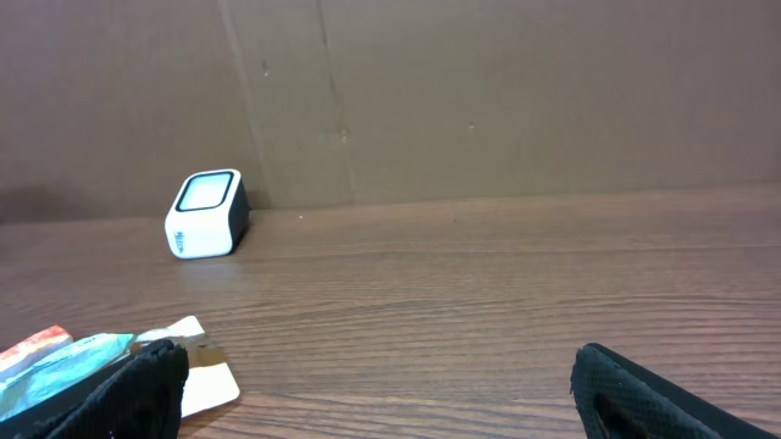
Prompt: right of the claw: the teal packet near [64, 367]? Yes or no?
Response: no

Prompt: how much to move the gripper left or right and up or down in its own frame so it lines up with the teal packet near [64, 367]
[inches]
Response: left by 10.0 inches / down by 6.4 inches

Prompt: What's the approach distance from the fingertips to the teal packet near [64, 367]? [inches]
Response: 6.2 inches

